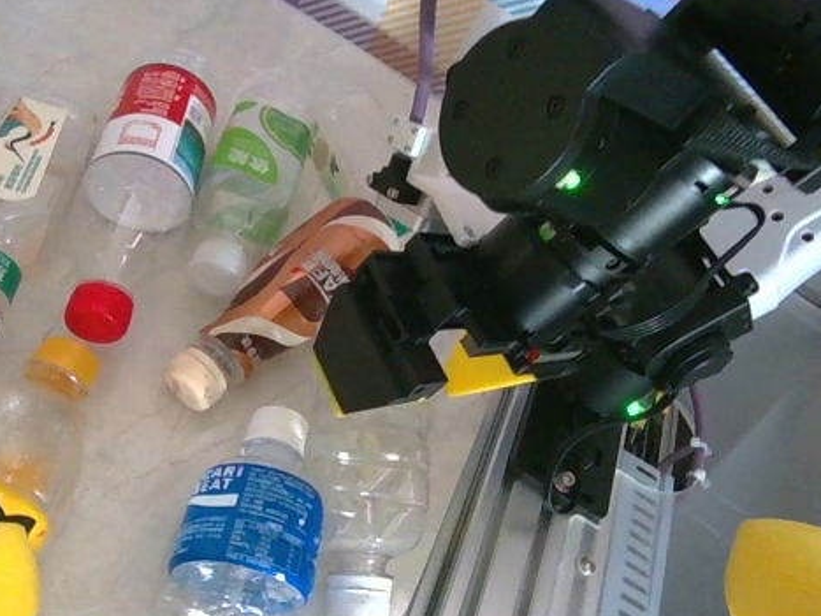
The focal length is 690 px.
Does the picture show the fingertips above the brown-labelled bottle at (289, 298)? No
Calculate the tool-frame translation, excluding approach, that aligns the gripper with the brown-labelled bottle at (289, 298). Left by 48 mm, down by 99 mm
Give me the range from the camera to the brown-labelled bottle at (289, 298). Approx. 389 mm
